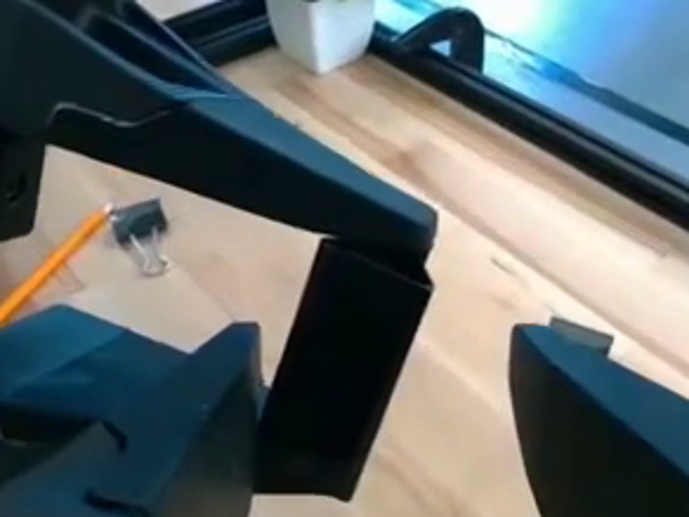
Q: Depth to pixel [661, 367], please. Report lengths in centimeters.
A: 40.1 cm
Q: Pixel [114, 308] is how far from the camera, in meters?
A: 0.439 m
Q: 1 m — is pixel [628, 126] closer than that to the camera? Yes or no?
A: no
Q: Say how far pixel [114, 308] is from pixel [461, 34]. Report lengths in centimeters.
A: 37.2 cm
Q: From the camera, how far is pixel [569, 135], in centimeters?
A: 53.8 cm
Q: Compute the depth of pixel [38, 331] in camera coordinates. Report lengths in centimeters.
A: 13.9 cm
